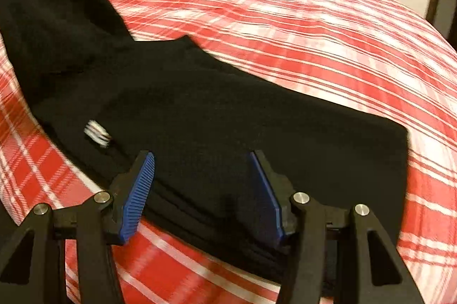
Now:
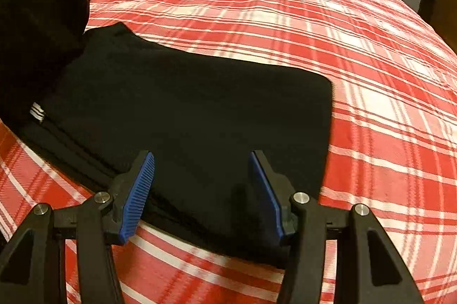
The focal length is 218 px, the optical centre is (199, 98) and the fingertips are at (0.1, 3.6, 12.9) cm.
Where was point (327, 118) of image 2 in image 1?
[405, 166]
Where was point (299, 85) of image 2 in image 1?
[378, 130]
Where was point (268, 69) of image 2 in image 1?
[350, 110]
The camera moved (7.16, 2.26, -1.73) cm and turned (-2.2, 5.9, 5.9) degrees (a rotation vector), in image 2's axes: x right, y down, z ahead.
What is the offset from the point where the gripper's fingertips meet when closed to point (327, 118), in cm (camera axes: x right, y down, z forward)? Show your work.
In image 1: (405, 166)
Lens distortion: too large to triangulate
Depth ≈ 16.9 cm
Right of the camera ≈ 11.4 cm
Down from the camera ≈ 1.8 cm
From the fingertips = (right, down, depth) − fingertips = (11.4, 1.8, 16.9) − (0.1, 3.6, 12.9) = (11.3, -1.8, 4.0) cm
Would the fingertips close on that exact spot? no
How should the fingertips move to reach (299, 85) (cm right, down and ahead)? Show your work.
In image 1: (378, 130)
Lens distortion: too large to triangulate
Depth ≈ 19.2 cm
Right of the camera ≈ 9.6 cm
Down from the camera ≈ -1.3 cm
From the fingertips = (right, down, depth) − fingertips = (9.6, -1.3, 19.2) − (0.1, 3.6, 12.9) = (9.5, -4.9, 6.3) cm
Would the fingertips close on that exact spot? no
